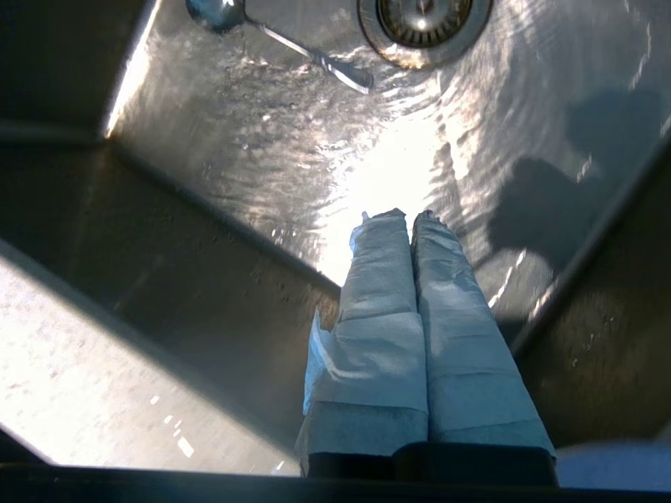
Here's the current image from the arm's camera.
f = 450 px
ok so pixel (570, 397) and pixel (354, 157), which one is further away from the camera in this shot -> pixel (354, 157)
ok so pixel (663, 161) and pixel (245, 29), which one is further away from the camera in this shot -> pixel (245, 29)
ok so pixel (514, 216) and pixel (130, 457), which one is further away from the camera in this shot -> pixel (514, 216)
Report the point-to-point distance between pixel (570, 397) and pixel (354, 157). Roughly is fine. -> 28 centimeters
